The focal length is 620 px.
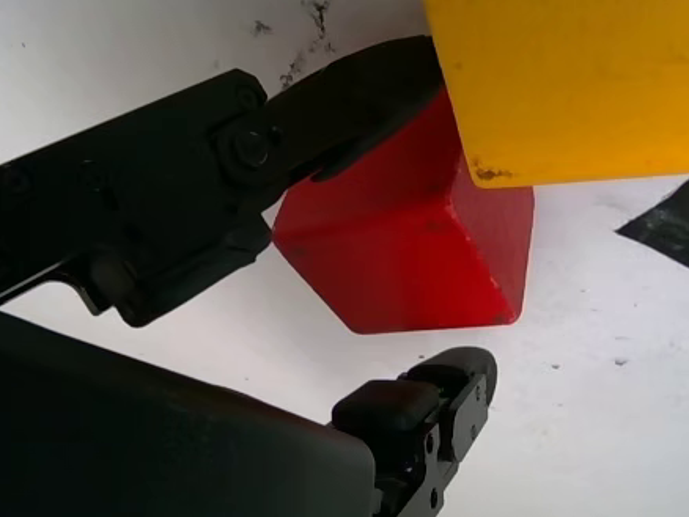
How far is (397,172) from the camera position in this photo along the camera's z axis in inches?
5.45

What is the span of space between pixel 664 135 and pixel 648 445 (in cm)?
24.2

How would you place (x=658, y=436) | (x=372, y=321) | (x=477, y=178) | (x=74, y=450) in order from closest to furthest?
1. (x=74, y=450)
2. (x=477, y=178)
3. (x=372, y=321)
4. (x=658, y=436)

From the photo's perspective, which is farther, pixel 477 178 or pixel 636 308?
pixel 636 308

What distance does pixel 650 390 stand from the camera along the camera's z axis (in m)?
0.254

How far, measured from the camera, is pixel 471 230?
0.440ft

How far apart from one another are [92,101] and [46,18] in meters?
0.029

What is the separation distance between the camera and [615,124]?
10.0 cm

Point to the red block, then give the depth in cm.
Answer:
(416, 241), 13.7 cm

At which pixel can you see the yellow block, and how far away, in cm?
(596, 33), 9.0 cm

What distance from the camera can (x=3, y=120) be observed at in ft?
0.715

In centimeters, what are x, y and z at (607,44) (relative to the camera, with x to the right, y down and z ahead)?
(3.8, -3.0, 9.0)

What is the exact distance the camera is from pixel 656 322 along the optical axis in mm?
217

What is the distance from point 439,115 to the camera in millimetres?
140

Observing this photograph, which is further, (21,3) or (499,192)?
(21,3)

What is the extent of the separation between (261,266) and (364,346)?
0.211 ft

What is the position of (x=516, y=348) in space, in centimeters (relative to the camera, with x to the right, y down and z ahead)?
(7.0, 3.7, 25.3)

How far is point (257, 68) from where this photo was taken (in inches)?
6.78
